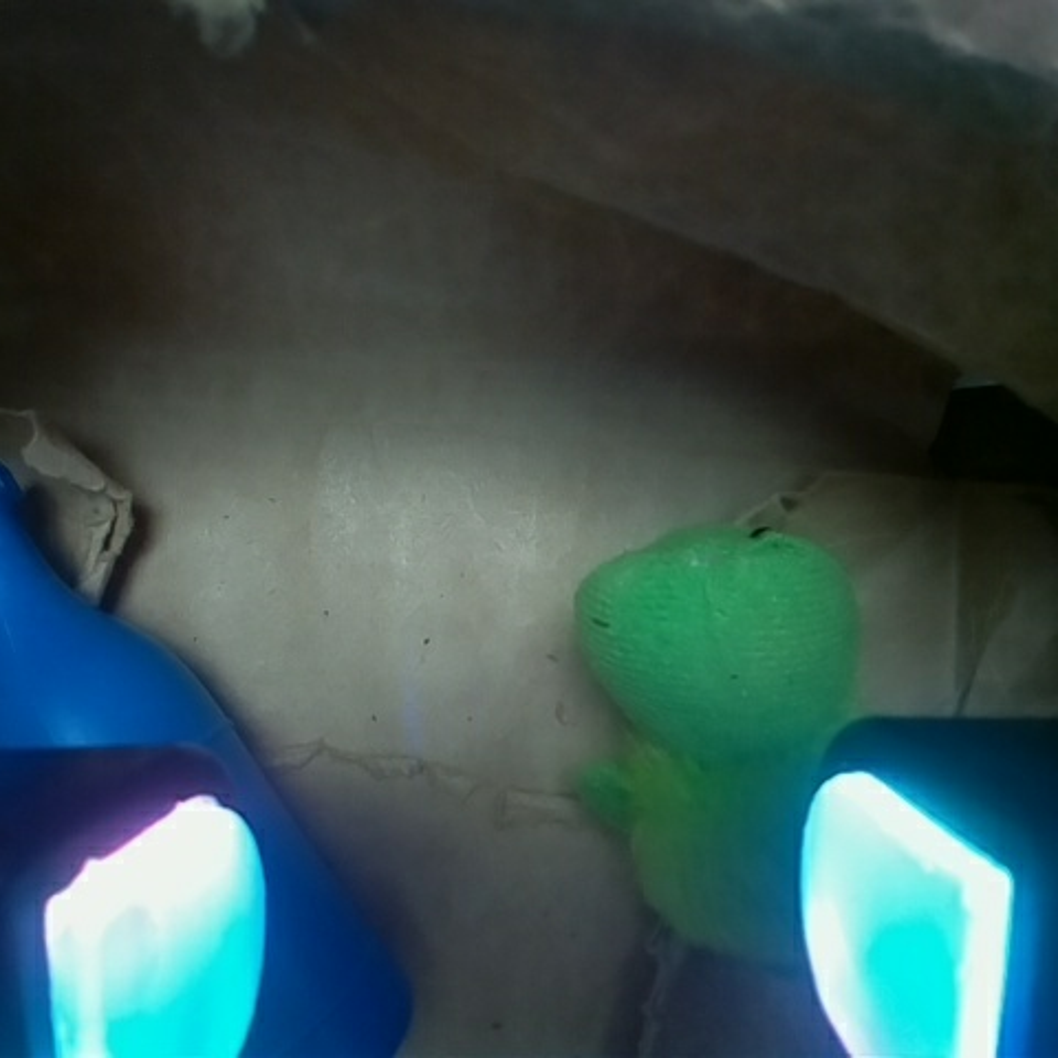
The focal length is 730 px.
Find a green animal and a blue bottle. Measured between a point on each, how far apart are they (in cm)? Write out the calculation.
Green animal: pixel (717, 633), depth ~ 8.9 cm
Blue bottle: pixel (71, 677), depth ~ 10.1 cm
Offset across the image ~ 8.8 cm
Depth offset = 10.1 - 8.9 = 1.2 cm
Distance = sqrt(offset across the image**2 + depth offset**2) = sqrt(8.8**2 + 1.2**2) = 8.9 cm
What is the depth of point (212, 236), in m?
0.12
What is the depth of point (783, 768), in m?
0.09
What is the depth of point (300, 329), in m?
0.13
